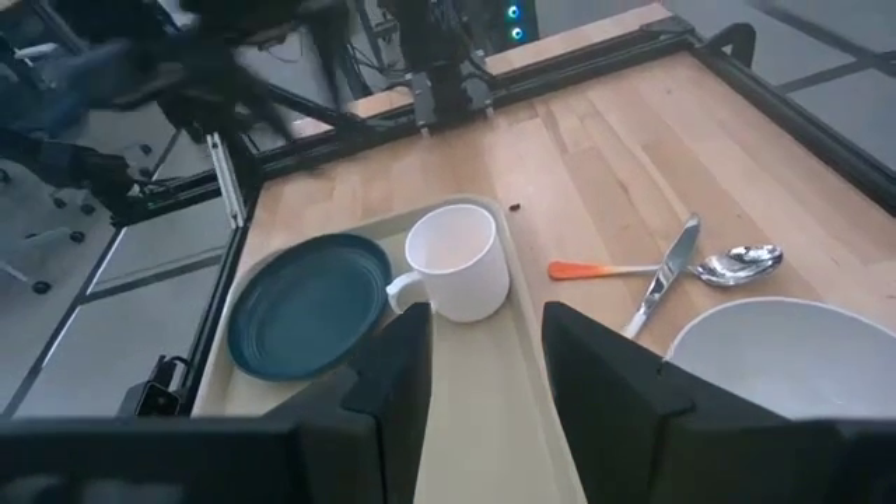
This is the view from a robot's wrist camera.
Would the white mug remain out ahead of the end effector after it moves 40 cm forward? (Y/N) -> N
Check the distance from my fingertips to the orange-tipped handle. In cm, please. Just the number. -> 37.5
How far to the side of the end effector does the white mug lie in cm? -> left 0.6
